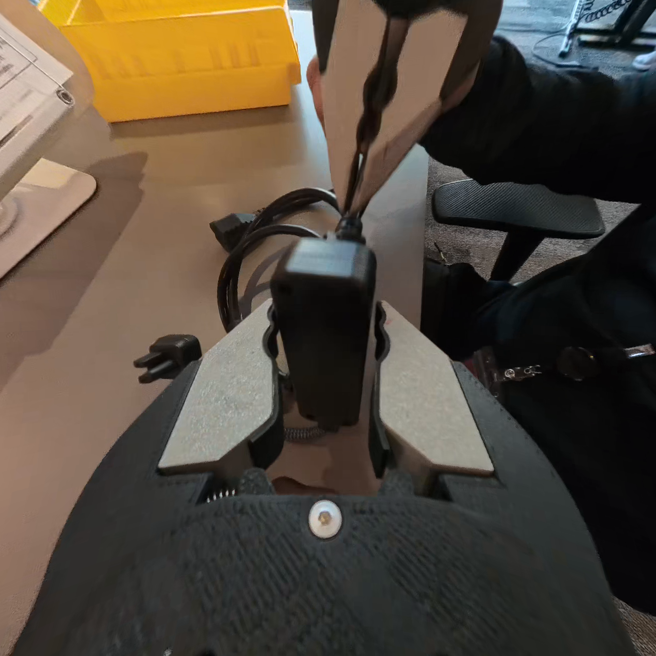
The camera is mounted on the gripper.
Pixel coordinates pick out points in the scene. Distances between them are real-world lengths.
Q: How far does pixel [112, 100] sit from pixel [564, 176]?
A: Approximately 562 millimetres.
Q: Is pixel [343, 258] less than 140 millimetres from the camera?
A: yes
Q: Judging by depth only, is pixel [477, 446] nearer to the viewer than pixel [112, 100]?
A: yes
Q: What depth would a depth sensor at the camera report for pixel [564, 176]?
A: I'd estimate 292 millimetres.
